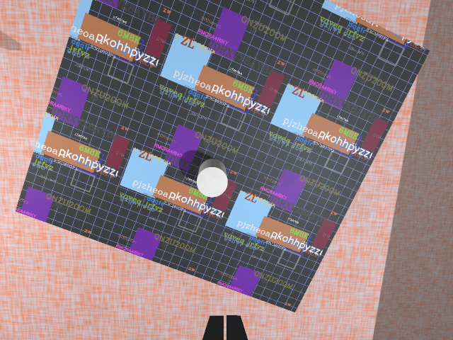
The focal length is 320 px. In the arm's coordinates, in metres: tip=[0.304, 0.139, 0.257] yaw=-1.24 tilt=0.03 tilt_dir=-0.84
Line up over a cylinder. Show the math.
Cylinder: pixel (212, 178)
Going straight down, the gripper lands at: (217, 148)
Gap right in the image ≈ -0.005 m
Gap up in the image ≈ -0.027 m
Image right, in the arm's axes = (cos(yaw), sin(yaw)) = (cos(-1.24), sin(-1.24)) = (0.325, -0.946)
Image up, in the arm's axes = (-sin(yaw), cos(yaw)) = (0.946, 0.325)
Move = gap right × image right + gap up × image up = -0.005 × (0.325, -0.946) + (-0.027) × (0.946, 0.325) = (-0.027, -0.004) m
Target = tip + move = (0.304, 0.139) + (-0.027, -0.004) = (0.277, 0.135) m
Length of the move = √((-0.027)² + (-0.004)²) = 0.027 m
Lined up to begin with (within 0.02 m)? 0.027 ≥ 0.02, so no
